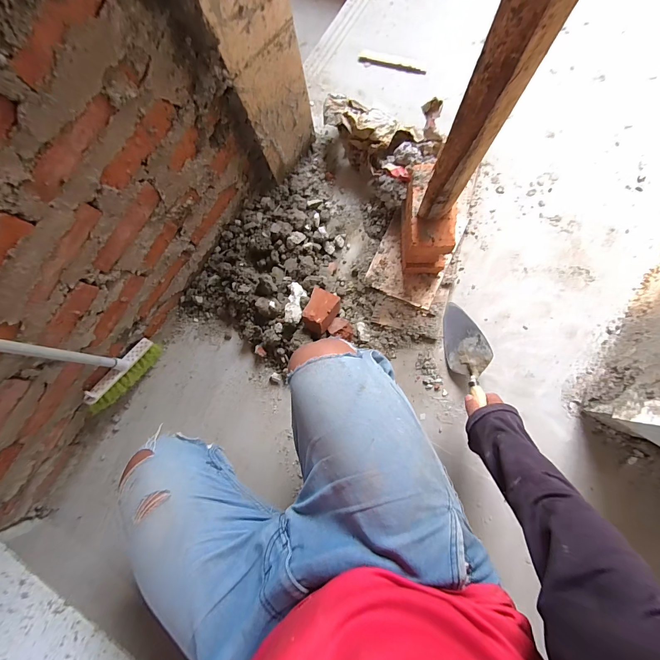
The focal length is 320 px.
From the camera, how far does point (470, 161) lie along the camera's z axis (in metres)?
0.41

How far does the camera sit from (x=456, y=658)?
9.09 inches

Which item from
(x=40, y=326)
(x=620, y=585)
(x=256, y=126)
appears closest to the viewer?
(x=620, y=585)

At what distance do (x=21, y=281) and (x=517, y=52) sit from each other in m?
0.60

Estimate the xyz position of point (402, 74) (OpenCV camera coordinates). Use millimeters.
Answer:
(182, -646, 811)

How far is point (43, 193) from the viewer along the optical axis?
39.5cm

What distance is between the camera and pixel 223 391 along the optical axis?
2.387 feet

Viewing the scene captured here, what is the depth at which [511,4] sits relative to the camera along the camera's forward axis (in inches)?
9.51

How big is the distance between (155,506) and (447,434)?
54.2 centimetres

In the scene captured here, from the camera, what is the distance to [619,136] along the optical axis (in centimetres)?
75.1

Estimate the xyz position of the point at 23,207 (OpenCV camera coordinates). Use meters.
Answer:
(-0.368, -0.147, 0.385)

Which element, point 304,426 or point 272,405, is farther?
point 272,405

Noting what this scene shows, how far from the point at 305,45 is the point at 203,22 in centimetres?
82.4

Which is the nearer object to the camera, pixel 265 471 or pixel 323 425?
pixel 323 425

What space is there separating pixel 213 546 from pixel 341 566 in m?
0.16

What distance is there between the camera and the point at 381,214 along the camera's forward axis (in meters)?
0.74

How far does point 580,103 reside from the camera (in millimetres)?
774

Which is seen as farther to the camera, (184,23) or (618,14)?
(618,14)

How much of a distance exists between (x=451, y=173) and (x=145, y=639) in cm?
96.4

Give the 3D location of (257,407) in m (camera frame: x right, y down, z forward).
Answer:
(-0.161, 0.173, 0.716)

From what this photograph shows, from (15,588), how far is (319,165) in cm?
104.1

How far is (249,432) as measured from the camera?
0.71 meters

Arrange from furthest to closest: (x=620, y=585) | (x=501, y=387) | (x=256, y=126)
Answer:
(x=501, y=387), (x=256, y=126), (x=620, y=585)
